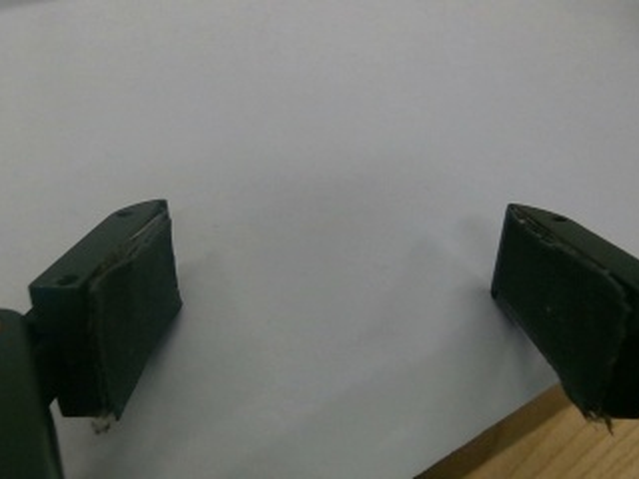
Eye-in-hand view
Prompt: farther from camera: point (384,94) or point (272,308)? Reply in plain English.
Response: Point (384,94) is more distant.

Prompt: Which sits in front relative to the camera, point (134,54) or point (430,358)? Reply in plain English.
Response: That would be point (430,358).

Prompt: Estimate depth: point (550,262). Use metres. Reply in plain English.
Response: Close to 0.076 m.

Prompt: Quick one: depth of point (516,20), in metres? Reply in plain English.
Response: Estimated at 0.180 m.

Prompt: Point (200,256): less than 0.05 m from camera?
Response: Nope.

